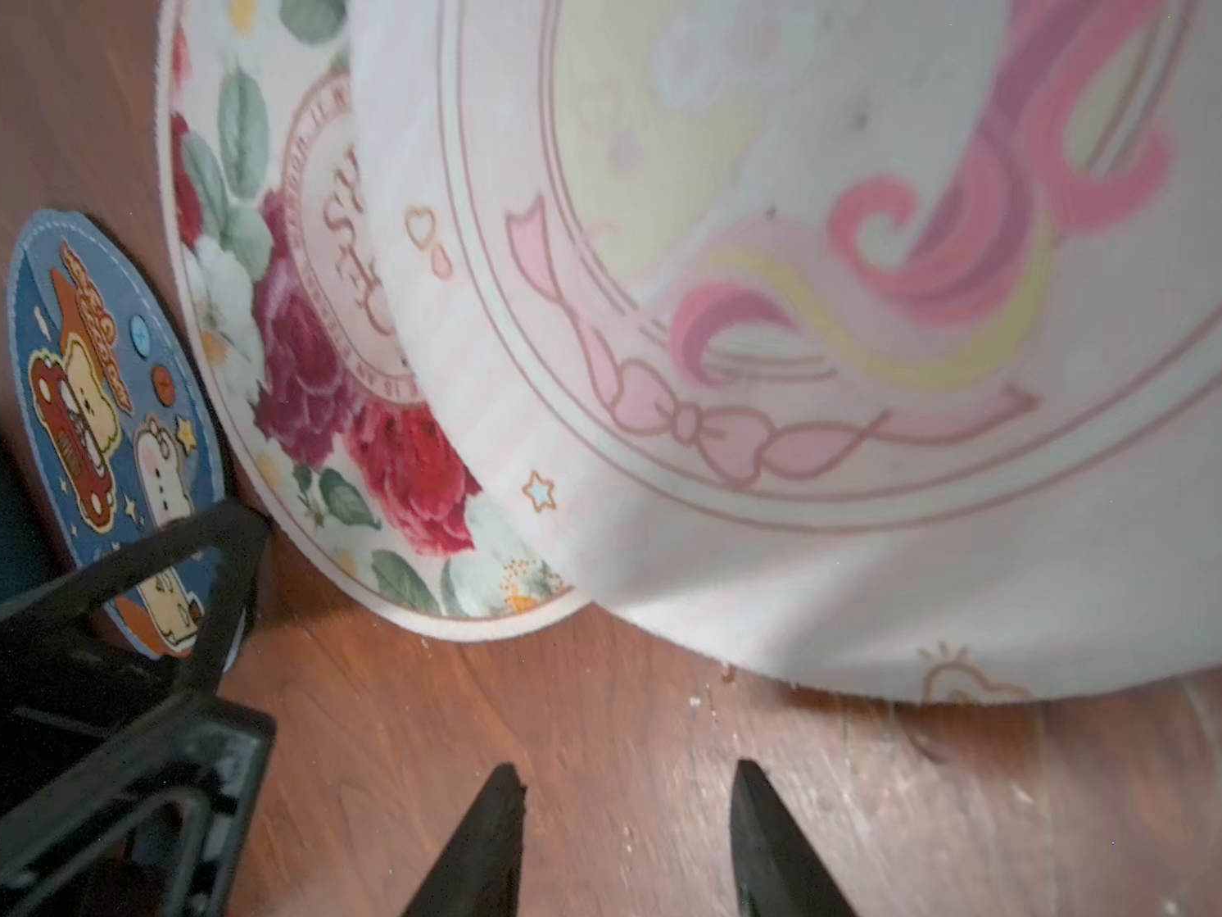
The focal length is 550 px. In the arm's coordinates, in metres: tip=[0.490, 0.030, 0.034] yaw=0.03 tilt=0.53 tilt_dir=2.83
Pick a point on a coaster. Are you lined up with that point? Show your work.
Coaster: at (119, 424)
Spot straight below the gripper: (687, 719)
Offset right in the image ≈ -0.236 m
Offset up in the image ≈ 0.034 m
Image right, in the arm's axes = (cos(yaw), sin(yaw)) = (cos(0.03), sin(0.03)) = (1.000, 0.030)
Image up, in the arm's axes = (-sin(yaw), cos(yaw)) = (-0.030, 1.000)
Move = offset right * image right + offset up * image up = -0.236 * (1.000, 0.030) + 0.034 * (-0.030, 1.000) = (-0.237, 0.027) m
Target = tip + move = (0.490, 0.030) + (-0.237, 0.027) = (0.253, 0.057) m
Distance to move = sqrt((-0.237)^2 + 0.027^2) = 0.239 m
Lined up (within 0.02 m)? 0.239 >= 0.02, so no
